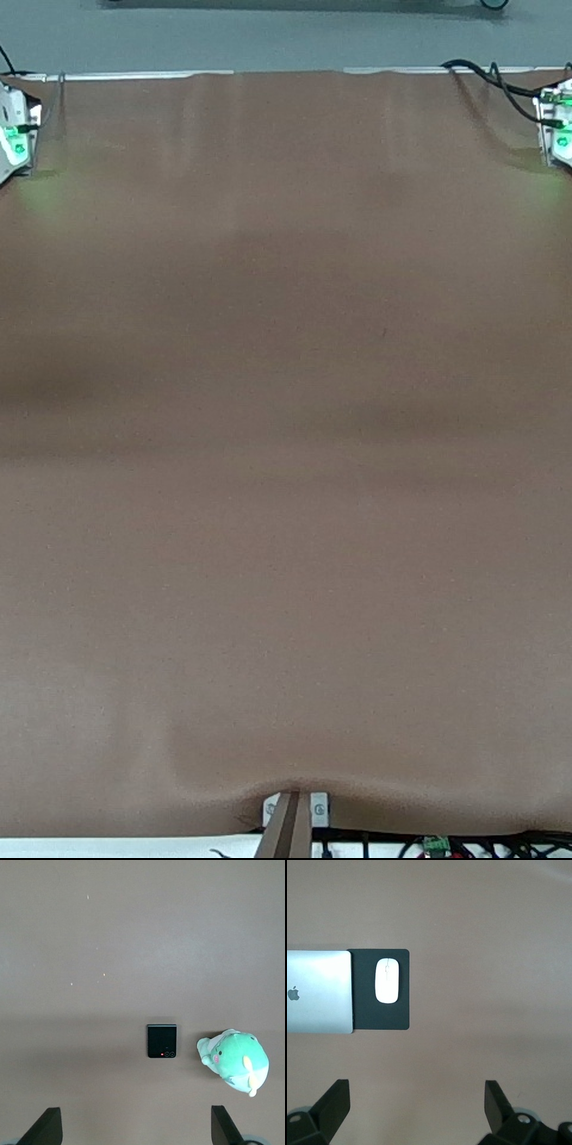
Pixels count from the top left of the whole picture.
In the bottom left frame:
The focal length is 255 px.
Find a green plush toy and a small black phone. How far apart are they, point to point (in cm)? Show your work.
Green plush toy: pixel (237, 1060), depth ≈ 45.7 cm
Small black phone: pixel (161, 1040), depth ≈ 62.3 cm
Offset in the image plane ≈ 13.2 cm
Depth offset = 62.3 − 45.7 = 16.6 cm
Total distance = √(offset in the image plane² + depth offset²) = √(13.2² + 16.6²) = 21.2 cm
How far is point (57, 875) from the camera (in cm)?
57.0
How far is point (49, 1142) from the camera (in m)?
0.137
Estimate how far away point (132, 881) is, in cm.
57.5
